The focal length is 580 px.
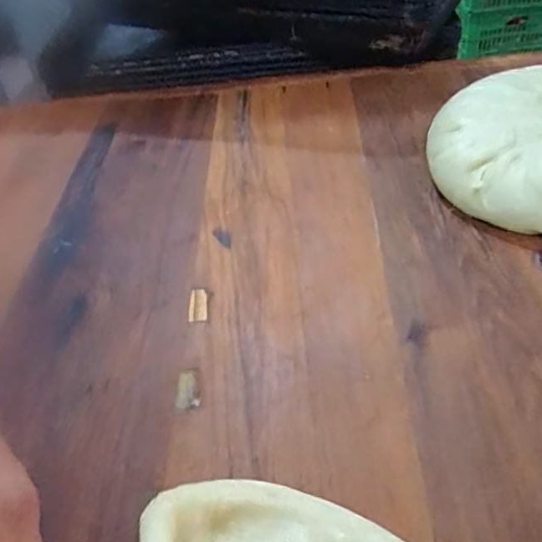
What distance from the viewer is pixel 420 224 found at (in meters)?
0.532

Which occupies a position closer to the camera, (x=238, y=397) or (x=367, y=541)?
(x=367, y=541)

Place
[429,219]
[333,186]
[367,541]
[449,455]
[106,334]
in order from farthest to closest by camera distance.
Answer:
1. [333,186]
2. [429,219]
3. [106,334]
4. [449,455]
5. [367,541]

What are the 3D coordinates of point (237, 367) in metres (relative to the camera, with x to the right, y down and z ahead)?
(-0.024, 0.073, 0.441)

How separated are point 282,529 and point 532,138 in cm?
40.7

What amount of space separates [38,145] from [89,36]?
32.1cm

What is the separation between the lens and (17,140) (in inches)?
29.48

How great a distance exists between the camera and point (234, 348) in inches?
18.06

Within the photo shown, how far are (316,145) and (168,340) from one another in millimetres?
308

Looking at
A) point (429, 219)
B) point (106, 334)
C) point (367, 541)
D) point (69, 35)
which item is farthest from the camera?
point (69, 35)

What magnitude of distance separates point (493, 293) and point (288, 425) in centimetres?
19.9

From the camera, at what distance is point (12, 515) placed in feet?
0.768

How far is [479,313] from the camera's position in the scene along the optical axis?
0.449 meters

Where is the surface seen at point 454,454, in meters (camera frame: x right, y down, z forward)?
(0.119, 0.119, 0.373)

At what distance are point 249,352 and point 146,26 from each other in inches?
25.22

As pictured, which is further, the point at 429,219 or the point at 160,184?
the point at 160,184

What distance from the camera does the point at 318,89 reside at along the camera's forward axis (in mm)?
751

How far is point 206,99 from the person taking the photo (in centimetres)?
76.3

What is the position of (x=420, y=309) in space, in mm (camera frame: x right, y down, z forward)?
(120, 30, 459)

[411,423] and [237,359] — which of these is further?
[237,359]

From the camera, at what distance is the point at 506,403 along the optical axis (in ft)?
1.295

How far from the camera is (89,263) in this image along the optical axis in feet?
1.810

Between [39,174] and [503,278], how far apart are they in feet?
1.737
